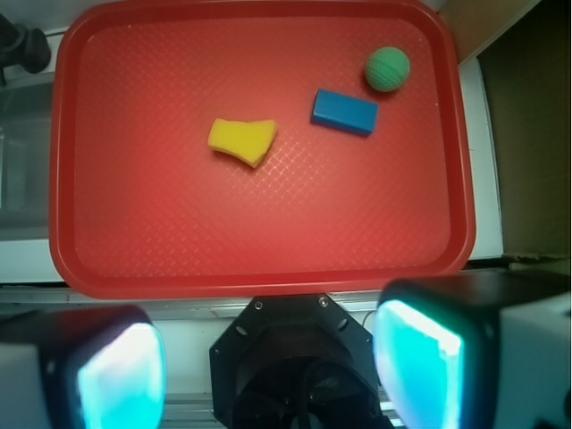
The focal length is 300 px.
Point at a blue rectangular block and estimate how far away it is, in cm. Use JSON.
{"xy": [344, 112], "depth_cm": 28.1}
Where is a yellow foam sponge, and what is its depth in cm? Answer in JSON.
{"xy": [242, 139], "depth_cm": 27.0}
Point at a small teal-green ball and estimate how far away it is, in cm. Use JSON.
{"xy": [387, 67], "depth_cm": 26.8}
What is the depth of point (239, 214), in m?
0.286
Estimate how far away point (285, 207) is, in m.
0.288
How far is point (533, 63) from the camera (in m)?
0.241
